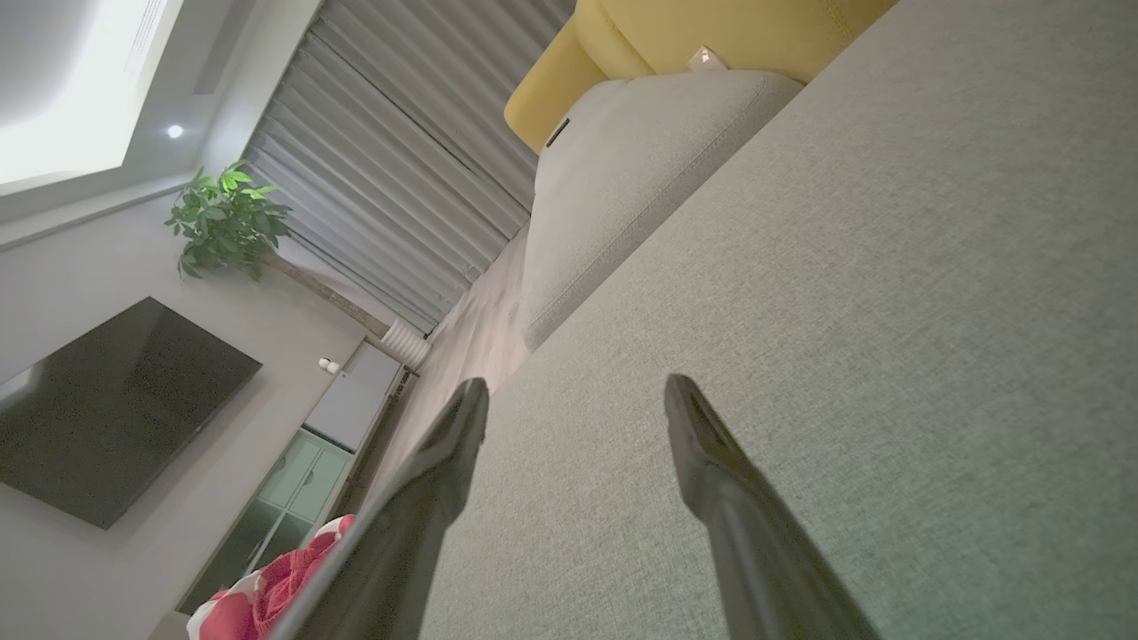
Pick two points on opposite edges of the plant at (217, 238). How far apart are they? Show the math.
Physical size ≈ 78.1 cm
Opposite edges: (191, 276), (254, 185)
Size in pixels = sqrt((254 - 191)^2 + (276 - 185)^2) = 111 px
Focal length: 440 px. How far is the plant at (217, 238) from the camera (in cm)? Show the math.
Distance = focal length * physical size / size in pixels = 440 * 78.1 / 111 = 309.6 cm
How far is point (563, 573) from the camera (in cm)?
23.7
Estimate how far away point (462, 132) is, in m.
3.514
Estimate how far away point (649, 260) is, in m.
0.394
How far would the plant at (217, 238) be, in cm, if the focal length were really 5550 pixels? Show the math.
Distance = focal length * physical size / size in pixels = 5550 * 78.1 / 111 = 3905.0 cm
